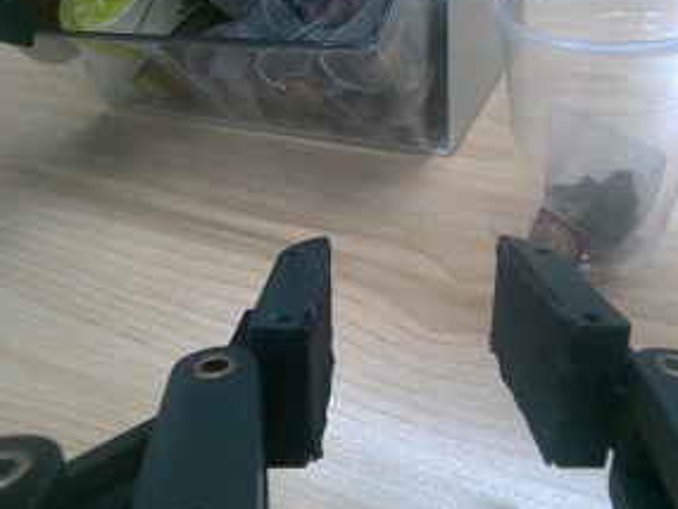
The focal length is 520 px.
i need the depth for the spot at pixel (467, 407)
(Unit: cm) 16.1 cm
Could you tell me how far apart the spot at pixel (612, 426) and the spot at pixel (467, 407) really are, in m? 0.091 m
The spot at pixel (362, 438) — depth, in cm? 16.2 cm
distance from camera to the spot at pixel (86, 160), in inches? 13.0 in
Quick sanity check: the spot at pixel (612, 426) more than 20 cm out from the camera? No
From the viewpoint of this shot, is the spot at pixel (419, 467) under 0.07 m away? No
